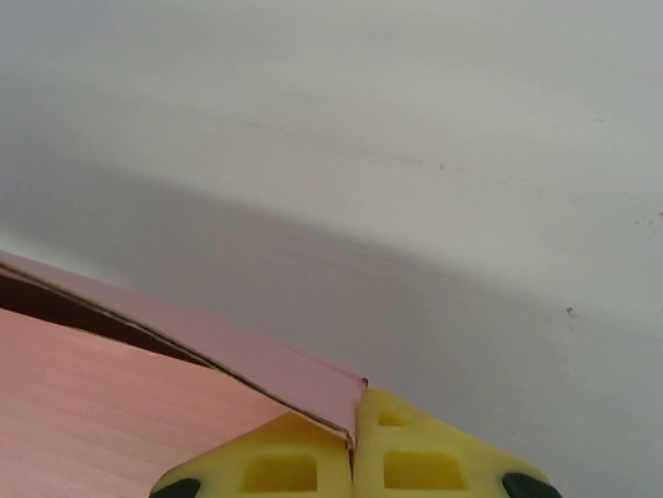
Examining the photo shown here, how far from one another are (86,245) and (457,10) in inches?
10.56

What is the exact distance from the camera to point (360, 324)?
217 millimetres

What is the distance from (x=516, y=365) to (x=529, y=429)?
25 millimetres

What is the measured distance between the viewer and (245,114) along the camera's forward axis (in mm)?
283

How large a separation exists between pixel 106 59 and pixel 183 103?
73 millimetres

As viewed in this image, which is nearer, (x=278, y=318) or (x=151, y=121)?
(x=278, y=318)

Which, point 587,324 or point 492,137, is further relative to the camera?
point 492,137

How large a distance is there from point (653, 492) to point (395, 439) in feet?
0.530

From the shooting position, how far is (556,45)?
29.4 centimetres

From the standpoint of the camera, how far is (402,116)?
27.4 cm

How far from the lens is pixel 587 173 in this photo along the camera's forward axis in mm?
248

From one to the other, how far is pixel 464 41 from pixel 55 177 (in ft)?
0.837

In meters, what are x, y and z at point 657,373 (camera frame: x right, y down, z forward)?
(0.134, 0.051, 0.198)

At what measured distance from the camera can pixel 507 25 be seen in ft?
1.004

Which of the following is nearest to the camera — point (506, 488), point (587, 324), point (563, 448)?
point (506, 488)

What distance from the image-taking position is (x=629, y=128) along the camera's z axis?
26.0cm

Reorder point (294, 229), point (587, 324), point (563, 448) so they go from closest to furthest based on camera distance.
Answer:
point (563, 448)
point (587, 324)
point (294, 229)

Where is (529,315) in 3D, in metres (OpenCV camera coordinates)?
(0.087, 0.029, 0.214)

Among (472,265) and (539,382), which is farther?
(472,265)

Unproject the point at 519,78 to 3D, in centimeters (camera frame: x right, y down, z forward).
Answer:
(11.1, -10.1, 28.3)

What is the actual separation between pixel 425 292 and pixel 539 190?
8.2 centimetres

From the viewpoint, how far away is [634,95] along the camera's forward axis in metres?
0.271

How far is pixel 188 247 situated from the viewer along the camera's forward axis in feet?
0.795
